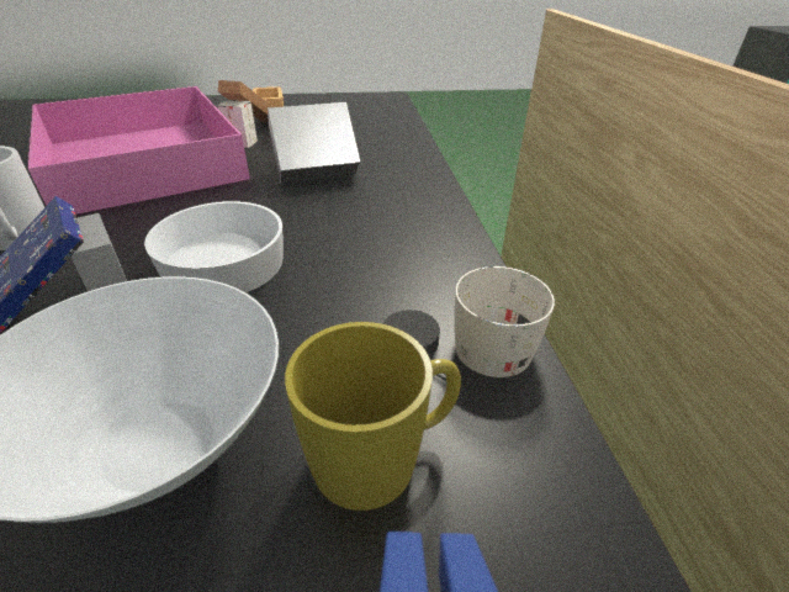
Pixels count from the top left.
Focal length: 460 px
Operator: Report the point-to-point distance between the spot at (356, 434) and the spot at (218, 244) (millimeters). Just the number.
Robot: 403
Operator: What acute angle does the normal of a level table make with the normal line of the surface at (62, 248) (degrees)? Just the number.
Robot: 89
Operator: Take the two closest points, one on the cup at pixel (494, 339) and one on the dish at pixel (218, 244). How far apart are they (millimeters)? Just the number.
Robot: 213
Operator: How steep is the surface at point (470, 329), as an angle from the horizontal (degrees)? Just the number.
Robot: 87
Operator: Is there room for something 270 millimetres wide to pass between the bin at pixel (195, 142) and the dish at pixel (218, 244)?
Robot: nope
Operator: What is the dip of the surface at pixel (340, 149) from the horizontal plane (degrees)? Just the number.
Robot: 43
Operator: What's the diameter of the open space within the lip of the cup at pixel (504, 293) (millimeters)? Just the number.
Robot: 81
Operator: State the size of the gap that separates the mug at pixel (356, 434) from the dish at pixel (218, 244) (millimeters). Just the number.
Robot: 199
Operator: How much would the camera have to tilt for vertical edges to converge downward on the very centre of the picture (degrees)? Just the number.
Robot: 52
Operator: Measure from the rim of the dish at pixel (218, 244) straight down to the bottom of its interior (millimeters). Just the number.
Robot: 40
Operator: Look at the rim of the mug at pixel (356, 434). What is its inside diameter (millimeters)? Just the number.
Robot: 82
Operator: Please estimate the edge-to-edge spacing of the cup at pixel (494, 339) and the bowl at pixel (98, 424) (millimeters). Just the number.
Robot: 154
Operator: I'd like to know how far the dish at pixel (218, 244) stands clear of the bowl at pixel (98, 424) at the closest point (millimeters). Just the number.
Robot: 89
